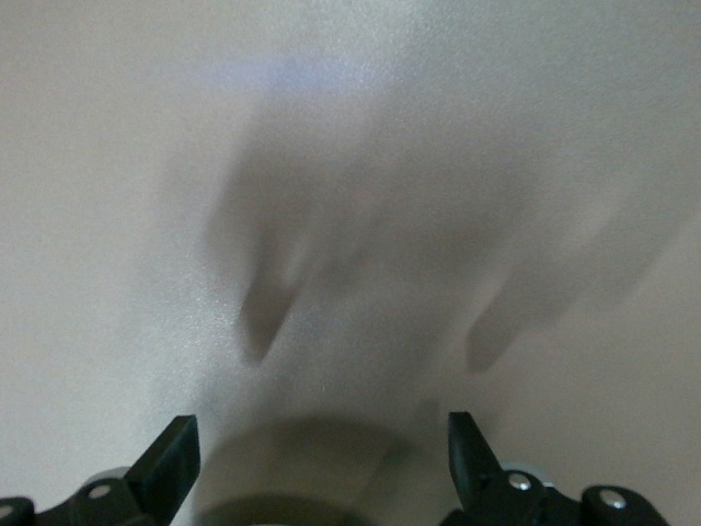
1. How far are pixel (382, 106) and pixel (439, 150) from each other (m)? No need to be exact.
0.02
2. How far from the camera would you say pixel (436, 87) is (m)? No need to be exact.
0.13
3. Which is further into the scene, pixel (114, 246) or pixel (382, 106)?
pixel (114, 246)
4. Pixel (354, 260) is how far from the camera (m)? No need to be exact.
0.15
5. How far does the camera sit from pixel (659, 199) (m)? No need to be exact.
0.14
6. depth of pixel (185, 452)
Answer in m. No need to be exact.
0.14
7. Find the depth of pixel (439, 150). Answer in m. No need to be exact.
0.13
